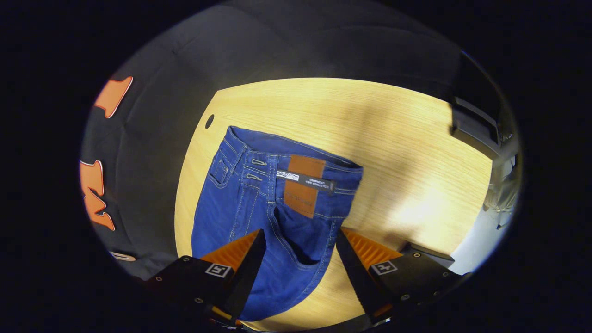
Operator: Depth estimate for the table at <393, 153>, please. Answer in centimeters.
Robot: Around 12.0 cm.
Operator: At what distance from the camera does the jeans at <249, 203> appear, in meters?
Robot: Roughly 0.187 m from the viewpoint.
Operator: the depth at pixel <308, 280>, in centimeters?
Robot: Estimated at 12.2 cm.
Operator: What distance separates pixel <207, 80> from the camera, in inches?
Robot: It's about 15.5 in away.
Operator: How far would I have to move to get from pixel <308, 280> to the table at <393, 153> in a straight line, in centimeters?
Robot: Somewhere around 17.9 cm.
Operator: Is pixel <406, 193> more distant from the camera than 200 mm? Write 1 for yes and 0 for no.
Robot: 0
